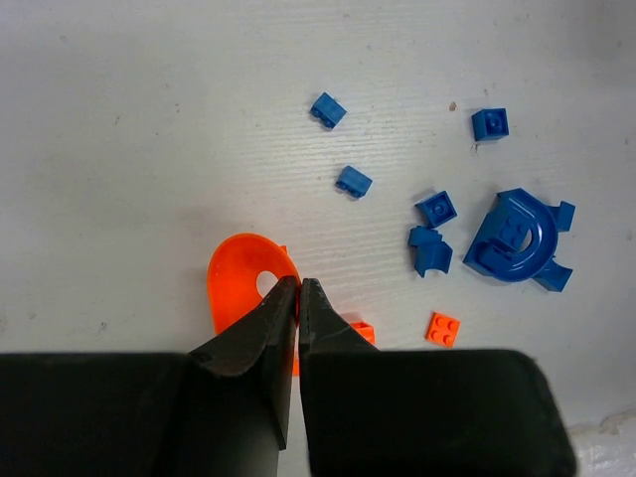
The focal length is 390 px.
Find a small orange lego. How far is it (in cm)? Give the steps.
Position in the image: (444, 327)
Edge pixels: (429, 325), (456, 334)
Apparent span = √((456 − 429)² + (334 − 325)²) = 28 px
Actual span ≈ 1.6 cm
Depth = focal length × actual span ÷ apparent span = 390 × 1.6 ÷ 28 = 22.3 cm
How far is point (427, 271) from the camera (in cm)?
21.7
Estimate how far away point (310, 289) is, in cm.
12.7
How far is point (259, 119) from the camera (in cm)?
20.1
